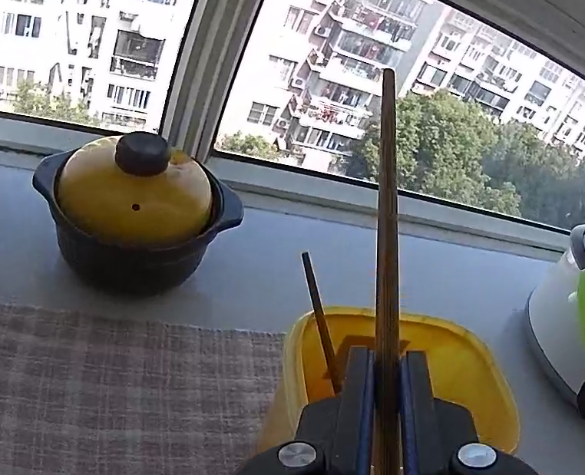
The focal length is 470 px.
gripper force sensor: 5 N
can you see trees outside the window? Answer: yes, there are green trees
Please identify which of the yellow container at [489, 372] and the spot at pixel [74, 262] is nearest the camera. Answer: The yellow container at [489, 372] is closest.
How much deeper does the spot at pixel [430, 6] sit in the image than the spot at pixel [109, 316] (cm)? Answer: Looks like 11.1 cm.
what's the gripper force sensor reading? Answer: the gripper force sensor reads 5 N.
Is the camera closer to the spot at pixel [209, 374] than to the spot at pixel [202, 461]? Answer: Nope.
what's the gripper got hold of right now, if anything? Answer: it's holding a thin brown wooden stick that looks like a chopstick.
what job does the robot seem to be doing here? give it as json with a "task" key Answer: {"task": "putting chopsticks into or taking them out of a yellow container"}
